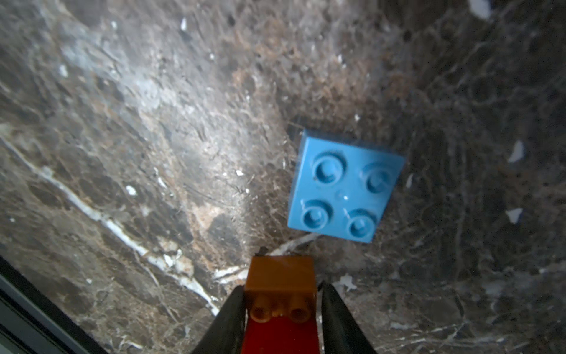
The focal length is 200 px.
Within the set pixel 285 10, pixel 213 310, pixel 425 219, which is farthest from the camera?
pixel 213 310

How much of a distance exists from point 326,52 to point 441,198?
7.6cm

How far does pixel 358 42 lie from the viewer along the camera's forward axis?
68 mm

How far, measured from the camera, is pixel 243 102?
0.253ft

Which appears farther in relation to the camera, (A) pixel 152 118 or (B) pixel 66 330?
(B) pixel 66 330

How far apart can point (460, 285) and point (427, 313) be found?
0.024m

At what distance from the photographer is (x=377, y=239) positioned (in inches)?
3.82

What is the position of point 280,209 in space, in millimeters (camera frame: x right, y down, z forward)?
(0, 12, 94)

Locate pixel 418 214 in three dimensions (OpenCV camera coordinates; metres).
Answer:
(0.063, 0.014, 0.091)

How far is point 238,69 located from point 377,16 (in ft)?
0.162

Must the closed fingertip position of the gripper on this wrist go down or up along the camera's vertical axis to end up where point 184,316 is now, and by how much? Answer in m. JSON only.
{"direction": "down", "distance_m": 0.029}

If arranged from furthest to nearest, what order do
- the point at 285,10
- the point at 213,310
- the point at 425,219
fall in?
1. the point at 213,310
2. the point at 425,219
3. the point at 285,10

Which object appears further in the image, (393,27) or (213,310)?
(213,310)

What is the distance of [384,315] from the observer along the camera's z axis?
0.115 metres

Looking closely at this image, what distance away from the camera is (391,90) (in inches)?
2.88

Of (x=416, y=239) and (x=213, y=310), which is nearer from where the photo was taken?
(x=416, y=239)

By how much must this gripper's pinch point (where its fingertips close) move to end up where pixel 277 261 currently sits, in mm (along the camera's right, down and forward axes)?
(-2, -14, 3)

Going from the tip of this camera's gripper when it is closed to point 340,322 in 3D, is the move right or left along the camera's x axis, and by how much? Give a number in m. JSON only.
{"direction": "right", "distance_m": 0.020}

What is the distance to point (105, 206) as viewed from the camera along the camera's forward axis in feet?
0.320

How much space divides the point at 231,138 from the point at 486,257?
13.3 cm

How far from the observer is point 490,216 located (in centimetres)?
8.9

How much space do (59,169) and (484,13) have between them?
17.6 centimetres

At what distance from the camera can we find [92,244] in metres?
0.107

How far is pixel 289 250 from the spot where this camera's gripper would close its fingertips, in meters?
0.019

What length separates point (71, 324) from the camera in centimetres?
13.3

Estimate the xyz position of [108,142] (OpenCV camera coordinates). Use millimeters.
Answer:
(-74, -16, 86)

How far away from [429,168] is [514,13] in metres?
0.050
